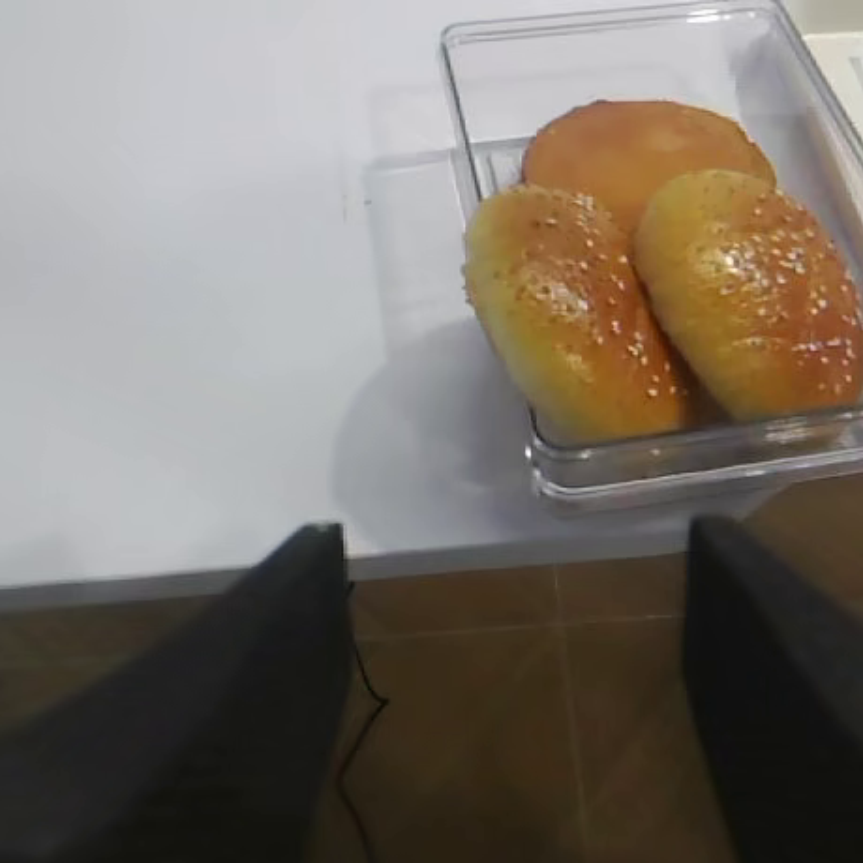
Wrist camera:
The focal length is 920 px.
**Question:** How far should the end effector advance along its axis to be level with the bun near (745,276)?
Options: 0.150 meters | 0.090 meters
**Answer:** 0.150 meters

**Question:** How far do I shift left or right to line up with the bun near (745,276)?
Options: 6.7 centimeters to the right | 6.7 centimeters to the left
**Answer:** 6.7 centimeters to the right

